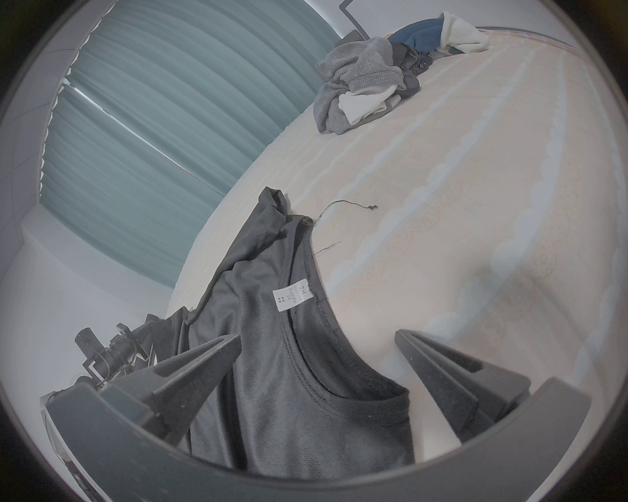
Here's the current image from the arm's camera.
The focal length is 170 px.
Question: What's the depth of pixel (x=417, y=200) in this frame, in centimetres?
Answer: 11.5 centimetres

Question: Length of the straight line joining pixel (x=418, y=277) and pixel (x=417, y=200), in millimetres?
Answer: 62 millimetres

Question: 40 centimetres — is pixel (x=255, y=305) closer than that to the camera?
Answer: yes

